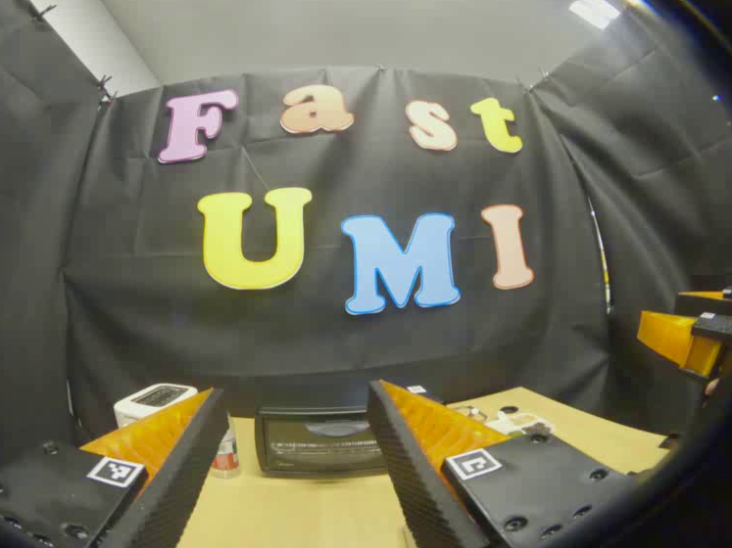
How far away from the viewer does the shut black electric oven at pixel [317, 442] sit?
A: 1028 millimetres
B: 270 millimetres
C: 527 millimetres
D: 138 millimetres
C: 527 millimetres

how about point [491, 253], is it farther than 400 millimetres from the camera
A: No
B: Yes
B: Yes

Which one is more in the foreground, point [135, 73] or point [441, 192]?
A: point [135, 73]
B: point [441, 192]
B: point [441, 192]

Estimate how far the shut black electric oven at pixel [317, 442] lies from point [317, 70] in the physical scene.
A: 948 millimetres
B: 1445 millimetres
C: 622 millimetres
B: 1445 millimetres

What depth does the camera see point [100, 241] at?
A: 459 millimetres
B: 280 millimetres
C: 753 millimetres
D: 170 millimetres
C: 753 millimetres

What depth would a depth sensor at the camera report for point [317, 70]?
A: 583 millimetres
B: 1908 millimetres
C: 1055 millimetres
C: 1055 millimetres

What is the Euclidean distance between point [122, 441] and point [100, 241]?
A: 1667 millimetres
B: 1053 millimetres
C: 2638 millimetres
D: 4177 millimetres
B: 1053 millimetres

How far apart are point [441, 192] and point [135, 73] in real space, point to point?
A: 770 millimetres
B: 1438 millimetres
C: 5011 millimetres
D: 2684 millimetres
D: 2684 millimetres

